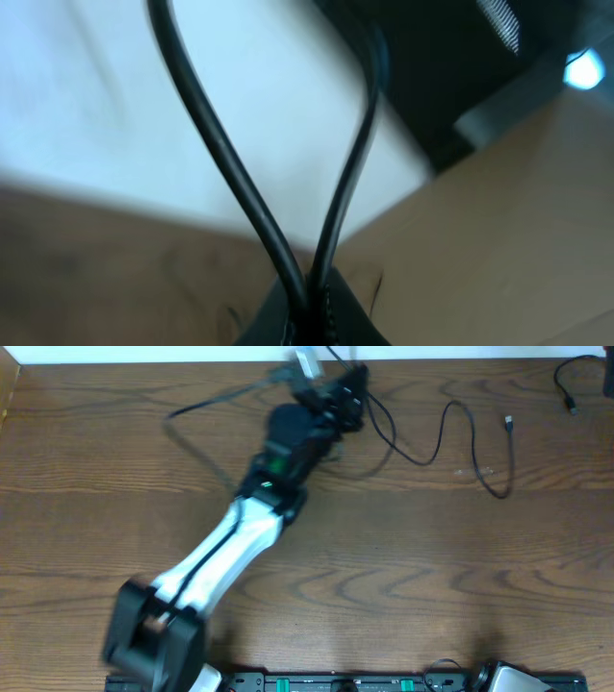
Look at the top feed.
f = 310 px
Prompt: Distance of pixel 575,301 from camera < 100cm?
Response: Yes

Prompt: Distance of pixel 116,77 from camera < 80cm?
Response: Yes

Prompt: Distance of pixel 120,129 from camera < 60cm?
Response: Yes

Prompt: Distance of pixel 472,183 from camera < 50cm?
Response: No

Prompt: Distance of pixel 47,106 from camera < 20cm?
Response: No

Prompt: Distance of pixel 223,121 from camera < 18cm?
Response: No

